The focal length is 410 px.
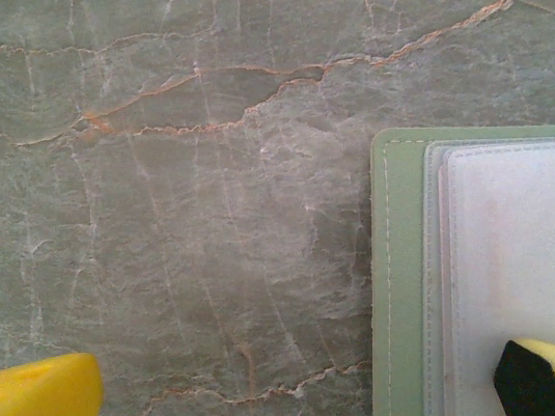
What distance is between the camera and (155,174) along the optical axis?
0.121 metres

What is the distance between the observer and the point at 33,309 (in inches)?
4.95

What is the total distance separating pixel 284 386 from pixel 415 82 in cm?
8.9

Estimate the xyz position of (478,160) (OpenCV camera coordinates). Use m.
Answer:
(0.047, -0.011, 0.093)

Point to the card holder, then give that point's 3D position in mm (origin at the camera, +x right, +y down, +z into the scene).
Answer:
(397,305), at (31, 25, 103)

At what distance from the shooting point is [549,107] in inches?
4.00

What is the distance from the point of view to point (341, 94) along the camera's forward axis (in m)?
0.112

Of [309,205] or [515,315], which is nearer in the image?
[515,315]

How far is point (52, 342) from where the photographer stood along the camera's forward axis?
4.88 inches

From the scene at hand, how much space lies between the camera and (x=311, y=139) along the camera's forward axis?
0.113 m

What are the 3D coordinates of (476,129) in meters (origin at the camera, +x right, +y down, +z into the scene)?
(0.052, -0.021, 0.105)

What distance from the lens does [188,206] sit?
0.389ft

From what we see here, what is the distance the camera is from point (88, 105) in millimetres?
127

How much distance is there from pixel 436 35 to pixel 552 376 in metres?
0.086

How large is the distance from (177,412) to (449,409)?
7.3 centimetres

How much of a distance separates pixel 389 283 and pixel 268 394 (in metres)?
0.045

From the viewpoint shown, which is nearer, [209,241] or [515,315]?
[515,315]
